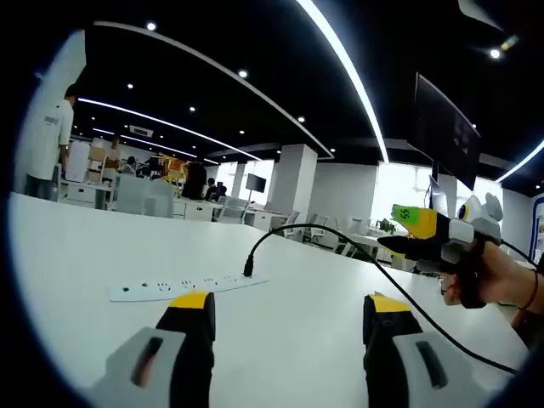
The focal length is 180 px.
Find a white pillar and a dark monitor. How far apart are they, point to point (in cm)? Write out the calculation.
White pillar: pixel (293, 183), depth ≈ 424.5 cm
Dark monitor: pixel (256, 183), depth ≈ 419.1 cm
Offset in the image plane ≈ 88.7 cm
Depth offset = 424.5 - 419.1 = 5.4 cm
Distance = √(offset in the image plane² + depth offset²) = √(88.7² + 5.4²) = 88.9 cm
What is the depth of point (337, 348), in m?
0.16
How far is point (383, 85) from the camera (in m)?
1.86
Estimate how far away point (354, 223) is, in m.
2.13
